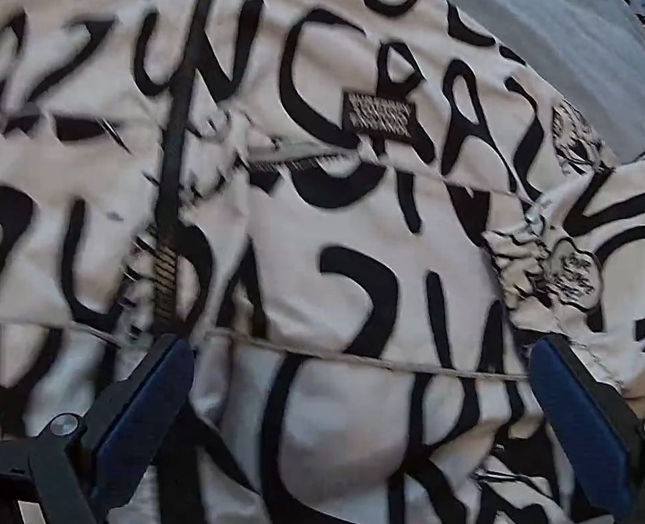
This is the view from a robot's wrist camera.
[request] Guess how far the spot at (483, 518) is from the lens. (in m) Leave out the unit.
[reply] 0.155
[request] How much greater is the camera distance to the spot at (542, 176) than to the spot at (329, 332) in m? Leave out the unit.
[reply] 0.069
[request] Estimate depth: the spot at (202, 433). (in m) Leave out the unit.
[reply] 0.144
